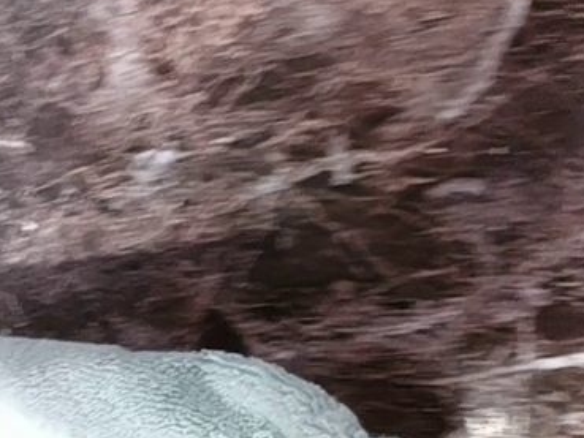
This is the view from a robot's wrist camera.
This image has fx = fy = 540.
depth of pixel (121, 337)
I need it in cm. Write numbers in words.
Seventeen centimetres

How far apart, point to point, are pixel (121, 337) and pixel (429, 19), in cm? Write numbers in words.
Thirteen centimetres

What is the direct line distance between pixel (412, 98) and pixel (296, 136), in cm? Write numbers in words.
Three centimetres

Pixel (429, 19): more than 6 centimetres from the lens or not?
Yes

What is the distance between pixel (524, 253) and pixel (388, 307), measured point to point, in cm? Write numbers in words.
Four centimetres

